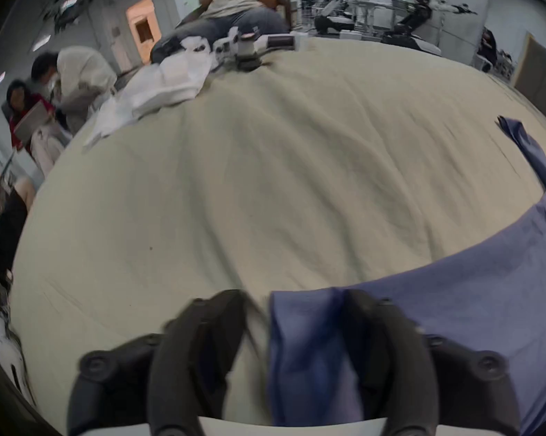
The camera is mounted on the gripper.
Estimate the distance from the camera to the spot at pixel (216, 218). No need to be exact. I'd say 14 centimetres.
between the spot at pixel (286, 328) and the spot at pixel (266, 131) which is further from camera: Looks like the spot at pixel (266, 131).
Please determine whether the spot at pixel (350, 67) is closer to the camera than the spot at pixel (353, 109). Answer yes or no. no
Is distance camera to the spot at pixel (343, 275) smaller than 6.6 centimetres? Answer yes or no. no
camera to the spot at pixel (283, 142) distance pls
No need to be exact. Somewhere near 17 centimetres.
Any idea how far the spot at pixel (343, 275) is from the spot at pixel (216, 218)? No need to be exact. Just about 10 centimetres.
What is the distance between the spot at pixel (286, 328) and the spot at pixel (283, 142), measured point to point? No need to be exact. Roughly 15 centimetres.
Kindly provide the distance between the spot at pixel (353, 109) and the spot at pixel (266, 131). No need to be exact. That's roughly 11 centimetres.
